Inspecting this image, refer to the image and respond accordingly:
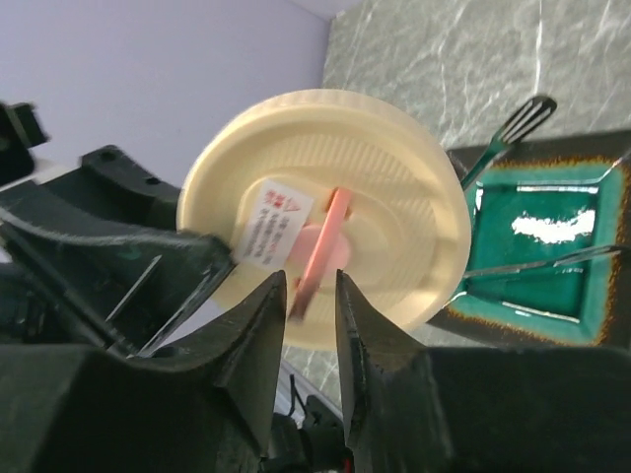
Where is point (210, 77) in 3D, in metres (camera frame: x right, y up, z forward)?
(-0.210, 0.293, 0.721)

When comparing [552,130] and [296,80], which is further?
[296,80]

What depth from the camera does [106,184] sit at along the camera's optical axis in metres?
0.202

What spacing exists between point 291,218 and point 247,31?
2.376ft

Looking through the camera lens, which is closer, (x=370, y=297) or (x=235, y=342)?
(x=235, y=342)

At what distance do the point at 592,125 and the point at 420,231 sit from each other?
0.310m

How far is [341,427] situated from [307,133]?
56.5cm

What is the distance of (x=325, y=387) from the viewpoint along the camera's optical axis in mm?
652

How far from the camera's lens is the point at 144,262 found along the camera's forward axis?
0.163m

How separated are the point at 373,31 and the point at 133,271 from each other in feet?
2.092

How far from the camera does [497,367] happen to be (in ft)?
0.107

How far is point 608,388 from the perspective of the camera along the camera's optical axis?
3.1 centimetres

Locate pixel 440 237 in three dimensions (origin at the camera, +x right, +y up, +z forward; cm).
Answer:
(4.3, -0.1, 14.4)

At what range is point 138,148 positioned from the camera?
26.51 inches

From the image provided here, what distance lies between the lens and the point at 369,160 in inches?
5.25

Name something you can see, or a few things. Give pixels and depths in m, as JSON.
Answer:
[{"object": "square dark-rimmed teal tray", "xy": [532, 320], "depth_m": 0.361}]

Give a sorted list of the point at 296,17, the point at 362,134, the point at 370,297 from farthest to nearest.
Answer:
1. the point at 296,17
2. the point at 370,297
3. the point at 362,134

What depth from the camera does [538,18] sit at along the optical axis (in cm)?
40.8
